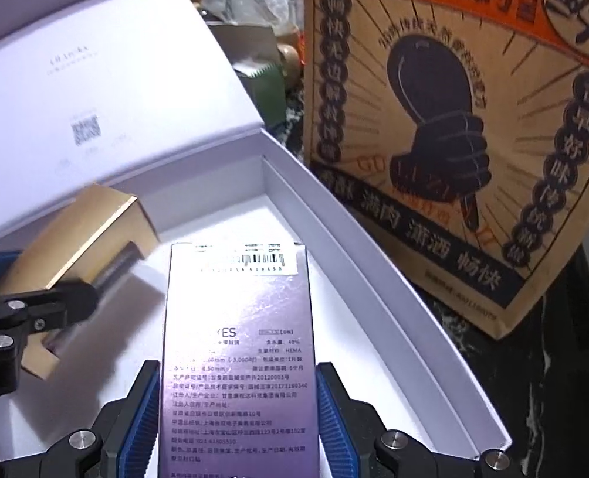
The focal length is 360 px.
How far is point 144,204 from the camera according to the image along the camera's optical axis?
220 mm

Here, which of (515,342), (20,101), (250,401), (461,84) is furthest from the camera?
(20,101)

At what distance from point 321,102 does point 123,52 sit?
16.5 cm

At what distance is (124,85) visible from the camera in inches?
8.62

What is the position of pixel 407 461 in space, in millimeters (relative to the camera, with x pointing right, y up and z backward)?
(28, -49, -68)

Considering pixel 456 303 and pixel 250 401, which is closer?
pixel 250 401

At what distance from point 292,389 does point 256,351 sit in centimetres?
1.7

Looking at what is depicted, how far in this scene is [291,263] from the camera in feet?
0.420

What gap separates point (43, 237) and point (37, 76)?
159 mm

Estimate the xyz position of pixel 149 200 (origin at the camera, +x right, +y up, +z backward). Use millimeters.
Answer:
(-93, 26, -221)

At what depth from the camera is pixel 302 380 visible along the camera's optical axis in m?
0.107

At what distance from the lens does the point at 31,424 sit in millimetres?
144

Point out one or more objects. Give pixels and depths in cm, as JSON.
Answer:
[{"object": "purple printed box", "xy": [238, 378], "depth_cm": 10.4}, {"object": "tray", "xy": [364, 238], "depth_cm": 16.2}, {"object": "gold box", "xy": [83, 261], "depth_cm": 14.5}, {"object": "tall brown paper bag", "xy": [481, 79], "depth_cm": 11.9}]

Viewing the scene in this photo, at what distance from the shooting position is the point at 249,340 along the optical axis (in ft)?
0.365

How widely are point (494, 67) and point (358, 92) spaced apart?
0.229 ft

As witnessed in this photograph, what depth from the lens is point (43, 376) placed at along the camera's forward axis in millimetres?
137

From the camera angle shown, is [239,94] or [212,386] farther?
[239,94]

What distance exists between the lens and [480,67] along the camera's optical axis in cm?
11.7
